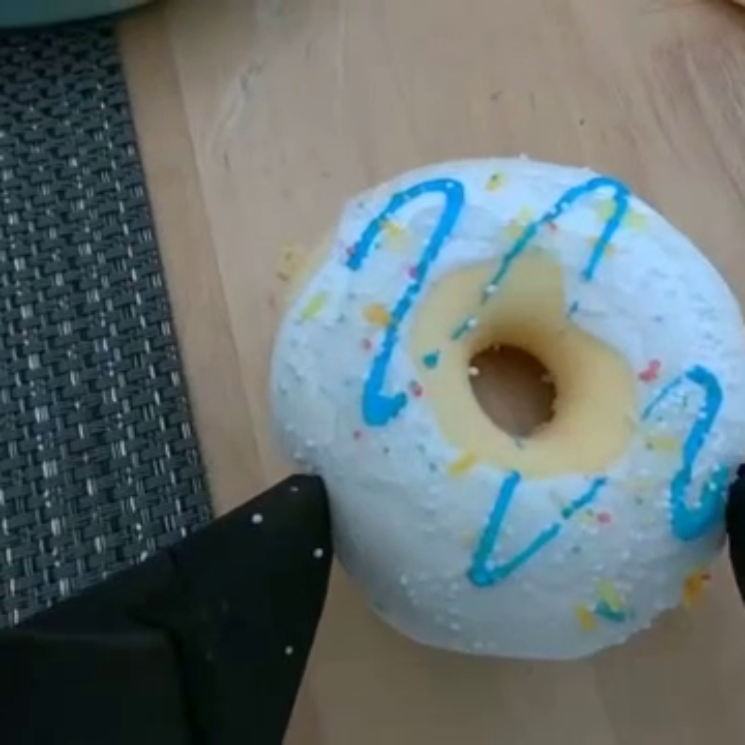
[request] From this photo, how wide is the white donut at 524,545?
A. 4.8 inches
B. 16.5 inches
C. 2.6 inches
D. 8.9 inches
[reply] C.
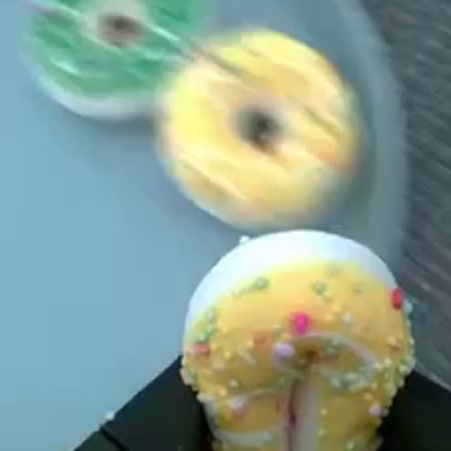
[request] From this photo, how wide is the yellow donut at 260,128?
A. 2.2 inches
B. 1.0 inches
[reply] A.
